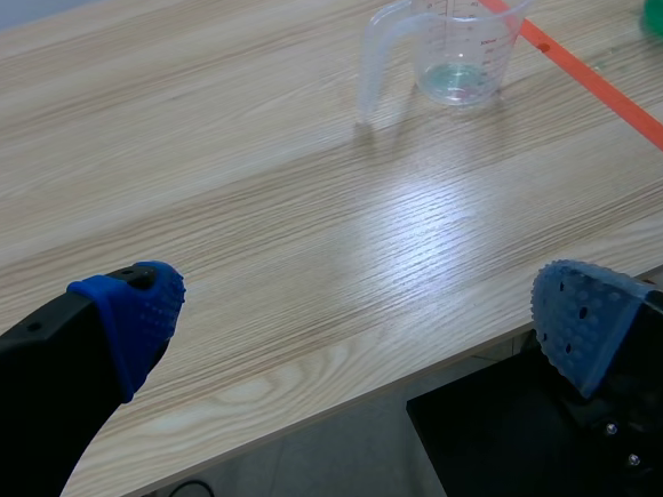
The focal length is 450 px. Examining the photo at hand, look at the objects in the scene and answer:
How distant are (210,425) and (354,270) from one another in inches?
5.35

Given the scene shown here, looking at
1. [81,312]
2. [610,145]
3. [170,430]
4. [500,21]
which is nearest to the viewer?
[81,312]

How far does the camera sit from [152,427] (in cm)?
26.6

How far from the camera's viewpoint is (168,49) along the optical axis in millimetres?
497

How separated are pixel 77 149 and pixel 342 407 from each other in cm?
34.6

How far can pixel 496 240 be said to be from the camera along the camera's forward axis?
12.34 inches

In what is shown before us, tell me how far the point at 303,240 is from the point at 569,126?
0.23 m

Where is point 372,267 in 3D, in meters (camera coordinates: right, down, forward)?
(0.028, 0.014, 0.312)

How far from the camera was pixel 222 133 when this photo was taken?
409mm

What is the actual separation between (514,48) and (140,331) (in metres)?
0.44

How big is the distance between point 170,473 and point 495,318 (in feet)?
0.70

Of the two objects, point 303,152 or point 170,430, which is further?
point 303,152

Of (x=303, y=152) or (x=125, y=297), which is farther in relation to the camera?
(x=303, y=152)

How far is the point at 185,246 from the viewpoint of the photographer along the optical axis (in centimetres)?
34.0

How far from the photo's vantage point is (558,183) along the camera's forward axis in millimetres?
335

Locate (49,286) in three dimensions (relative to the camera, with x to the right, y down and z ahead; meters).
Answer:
(-0.214, 0.029, 0.333)

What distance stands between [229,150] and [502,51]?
233 mm

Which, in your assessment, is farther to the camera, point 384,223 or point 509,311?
point 384,223

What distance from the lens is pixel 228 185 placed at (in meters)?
0.37

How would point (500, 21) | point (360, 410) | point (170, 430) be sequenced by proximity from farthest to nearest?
point (360, 410), point (500, 21), point (170, 430)

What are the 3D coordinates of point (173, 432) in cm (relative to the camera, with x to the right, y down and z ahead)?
(-9.5, 11.1, 26.3)

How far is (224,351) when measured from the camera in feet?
0.95

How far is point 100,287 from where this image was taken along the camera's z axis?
8.6 cm
